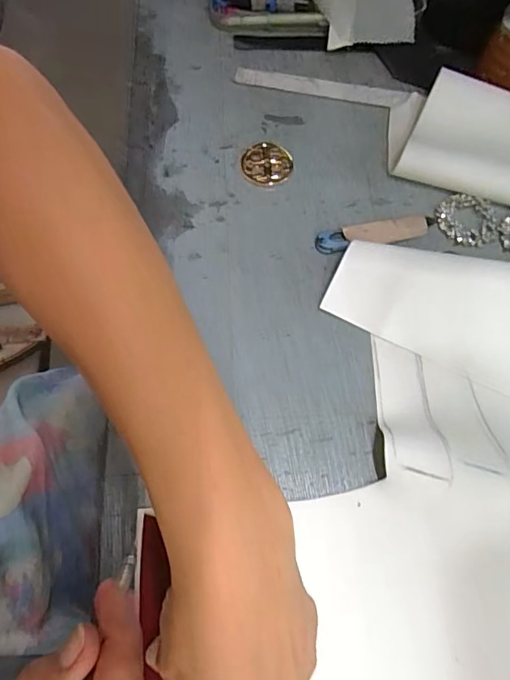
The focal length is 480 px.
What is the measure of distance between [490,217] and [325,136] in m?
0.16

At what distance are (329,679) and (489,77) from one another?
0.50 metres

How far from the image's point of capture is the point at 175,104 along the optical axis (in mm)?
451

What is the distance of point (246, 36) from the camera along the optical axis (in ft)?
1.60

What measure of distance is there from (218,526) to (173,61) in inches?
18.10

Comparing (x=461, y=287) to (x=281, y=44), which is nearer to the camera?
(x=461, y=287)

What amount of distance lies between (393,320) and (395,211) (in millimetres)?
107

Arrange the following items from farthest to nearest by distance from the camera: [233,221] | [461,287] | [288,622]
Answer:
[233,221] > [461,287] > [288,622]

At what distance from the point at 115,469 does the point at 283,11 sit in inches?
18.34

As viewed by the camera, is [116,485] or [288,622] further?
[116,485]

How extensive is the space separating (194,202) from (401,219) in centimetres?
17.4

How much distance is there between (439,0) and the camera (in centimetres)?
47.8

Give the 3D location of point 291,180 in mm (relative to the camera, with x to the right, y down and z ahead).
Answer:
(31, -138, 414)

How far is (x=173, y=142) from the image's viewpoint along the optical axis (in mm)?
429

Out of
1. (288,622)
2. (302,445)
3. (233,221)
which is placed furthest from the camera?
(233,221)

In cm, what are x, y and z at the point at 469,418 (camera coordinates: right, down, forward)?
(14.3, 5.3, 31.9)

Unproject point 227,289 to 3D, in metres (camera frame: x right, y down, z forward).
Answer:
(-0.022, -0.039, 0.372)

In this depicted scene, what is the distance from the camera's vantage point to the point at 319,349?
352mm

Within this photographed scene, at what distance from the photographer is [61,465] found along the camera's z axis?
0.44m

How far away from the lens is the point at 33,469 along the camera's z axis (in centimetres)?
37.4

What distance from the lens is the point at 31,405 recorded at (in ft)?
1.56

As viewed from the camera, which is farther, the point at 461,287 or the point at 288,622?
the point at 461,287

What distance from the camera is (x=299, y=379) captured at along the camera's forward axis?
34.4 centimetres
